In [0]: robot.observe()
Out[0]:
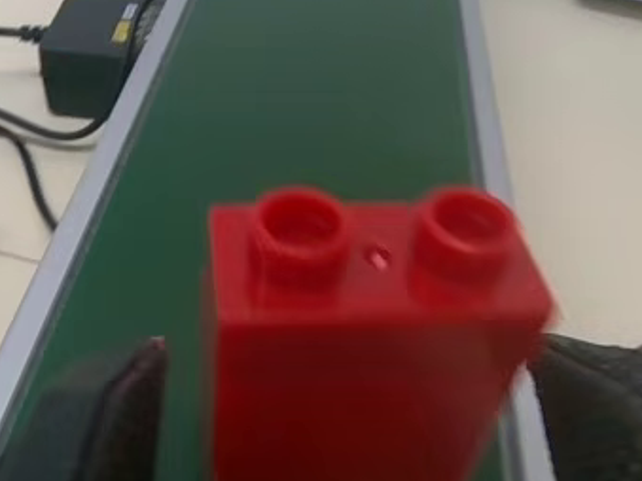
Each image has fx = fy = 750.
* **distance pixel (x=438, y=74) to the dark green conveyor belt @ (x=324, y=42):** 35 mm
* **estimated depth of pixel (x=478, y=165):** 187 mm
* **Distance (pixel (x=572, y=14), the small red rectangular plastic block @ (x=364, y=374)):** 404 mm
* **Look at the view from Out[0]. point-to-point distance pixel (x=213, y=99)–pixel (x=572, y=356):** 129 mm
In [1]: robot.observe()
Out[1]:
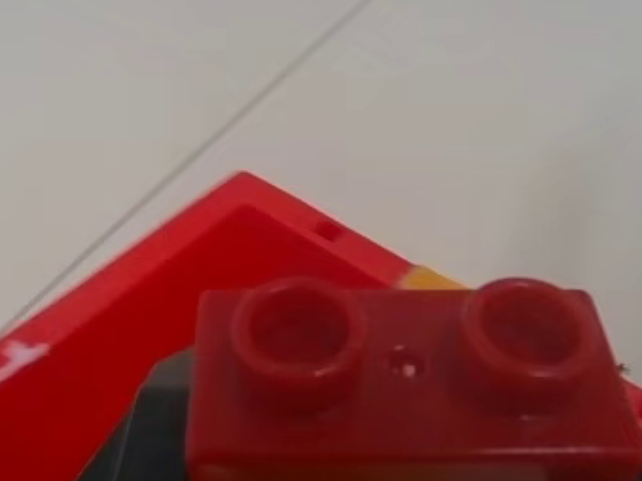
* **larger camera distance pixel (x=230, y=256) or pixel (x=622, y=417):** pixel (x=230, y=256)
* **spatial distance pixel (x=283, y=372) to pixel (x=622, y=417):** 29 mm
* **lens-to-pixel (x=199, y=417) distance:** 60 mm
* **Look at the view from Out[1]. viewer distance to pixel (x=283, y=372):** 59 mm
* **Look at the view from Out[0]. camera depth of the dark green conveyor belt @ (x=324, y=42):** 225 mm
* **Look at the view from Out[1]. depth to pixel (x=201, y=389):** 62 mm
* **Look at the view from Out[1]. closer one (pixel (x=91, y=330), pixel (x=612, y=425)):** pixel (x=612, y=425)
